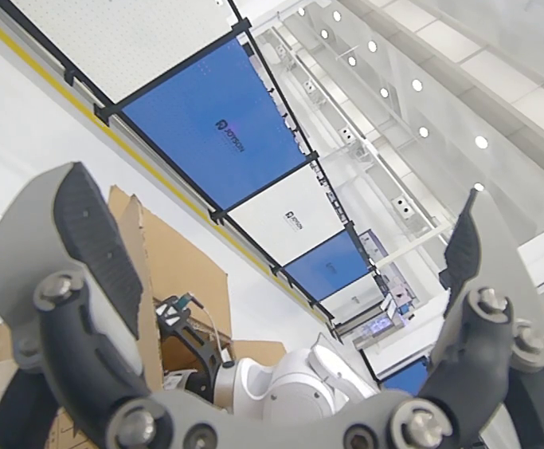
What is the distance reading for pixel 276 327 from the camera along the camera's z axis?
3.767 m

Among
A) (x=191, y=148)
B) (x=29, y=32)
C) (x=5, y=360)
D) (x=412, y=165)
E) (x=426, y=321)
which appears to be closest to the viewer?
(x=5, y=360)

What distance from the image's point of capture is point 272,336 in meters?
3.554

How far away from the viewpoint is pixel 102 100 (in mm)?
2453

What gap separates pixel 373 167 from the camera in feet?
32.197

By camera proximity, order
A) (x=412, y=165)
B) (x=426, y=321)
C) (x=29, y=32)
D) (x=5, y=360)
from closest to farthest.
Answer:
1. (x=5, y=360)
2. (x=29, y=32)
3. (x=426, y=321)
4. (x=412, y=165)

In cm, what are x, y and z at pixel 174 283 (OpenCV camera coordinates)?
(-13.9, 8.4, 56.4)

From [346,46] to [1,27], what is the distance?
1035.7 centimetres

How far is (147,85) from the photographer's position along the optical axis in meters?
2.486

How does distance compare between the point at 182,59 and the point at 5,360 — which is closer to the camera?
the point at 5,360

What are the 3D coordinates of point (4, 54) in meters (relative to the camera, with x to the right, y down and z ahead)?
(-1.367, -0.853, 1.822)

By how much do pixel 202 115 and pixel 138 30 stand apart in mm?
770

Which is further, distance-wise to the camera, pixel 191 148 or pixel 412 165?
pixel 412 165

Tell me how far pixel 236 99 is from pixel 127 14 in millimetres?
960

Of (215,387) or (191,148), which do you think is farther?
(191,148)

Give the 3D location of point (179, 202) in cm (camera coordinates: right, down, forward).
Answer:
(-74.0, -18.1, 309.1)

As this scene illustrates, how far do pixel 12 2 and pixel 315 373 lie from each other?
2.423 meters

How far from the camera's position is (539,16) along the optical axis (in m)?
6.775

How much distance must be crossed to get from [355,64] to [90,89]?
963.2 cm

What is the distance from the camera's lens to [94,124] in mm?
2391

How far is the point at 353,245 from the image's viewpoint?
4924 millimetres

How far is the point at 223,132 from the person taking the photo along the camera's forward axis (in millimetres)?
2993

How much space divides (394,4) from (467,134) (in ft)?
12.624
